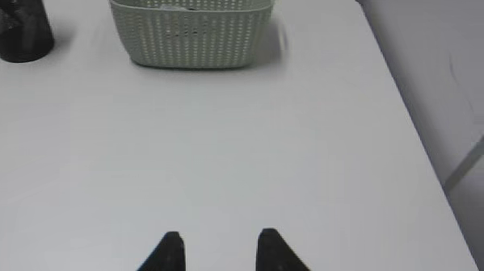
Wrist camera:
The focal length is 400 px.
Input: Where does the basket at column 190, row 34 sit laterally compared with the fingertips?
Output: 1.2 in left.
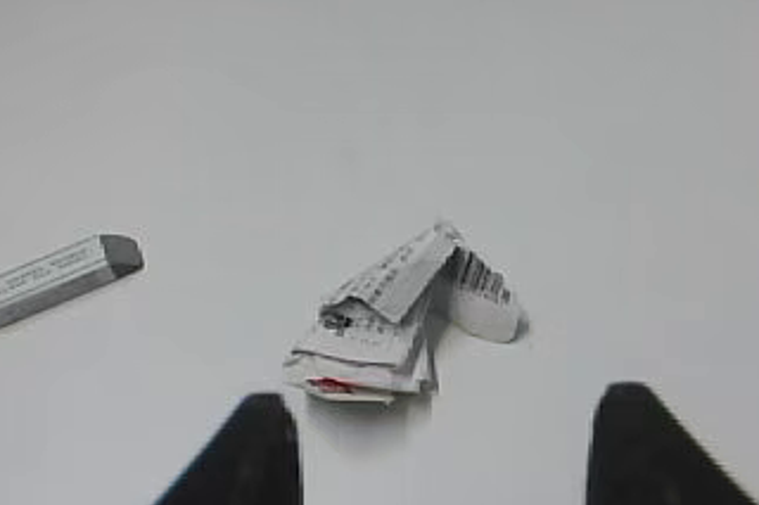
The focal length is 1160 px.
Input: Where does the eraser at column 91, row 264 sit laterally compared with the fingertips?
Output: 4.5 in left.
